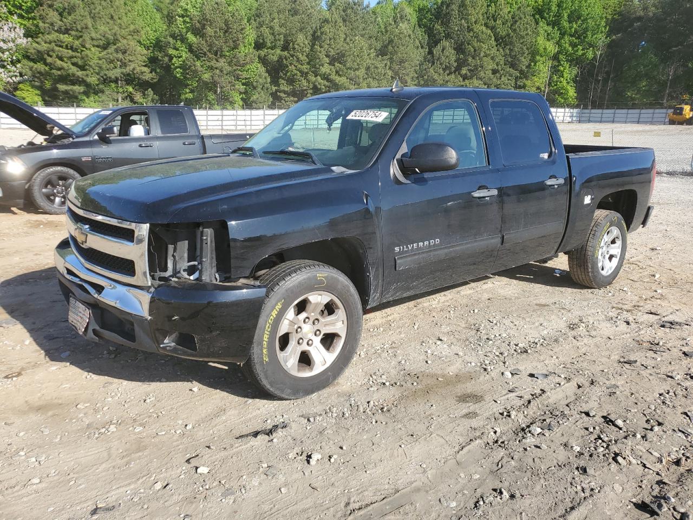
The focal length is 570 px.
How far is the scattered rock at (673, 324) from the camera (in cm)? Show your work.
Endpoints: (659, 323), (690, 324)
Physical size ≈ 26.7 cm
Size in the image = √((690 - 659)² + (324 - 323)²) = 31 px
Depth = focal length · physical size / size in the image = 570 · 26.7 / 31 = 490.9 cm
